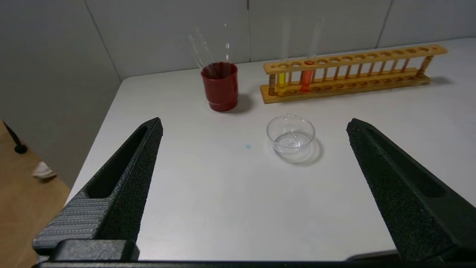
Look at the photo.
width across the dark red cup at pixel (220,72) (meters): 0.07
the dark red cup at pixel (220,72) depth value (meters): 0.56
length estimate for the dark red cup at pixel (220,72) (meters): 0.11
